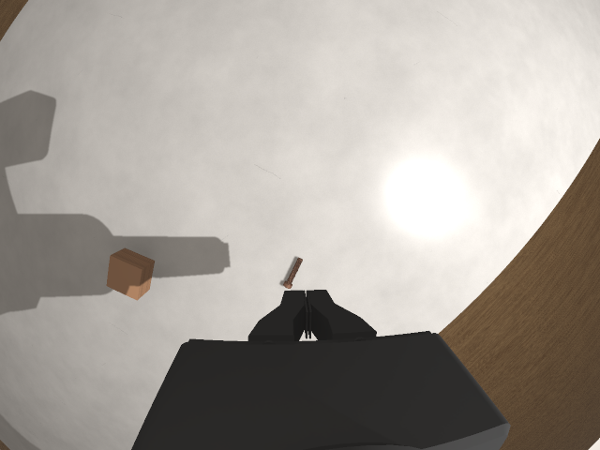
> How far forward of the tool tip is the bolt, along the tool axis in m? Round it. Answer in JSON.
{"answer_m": 0.10}
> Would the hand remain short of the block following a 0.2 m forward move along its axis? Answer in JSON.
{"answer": false}
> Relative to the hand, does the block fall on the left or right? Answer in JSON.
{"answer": "left"}
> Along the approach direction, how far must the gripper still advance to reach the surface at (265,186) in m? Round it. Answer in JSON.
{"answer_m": 0.11}
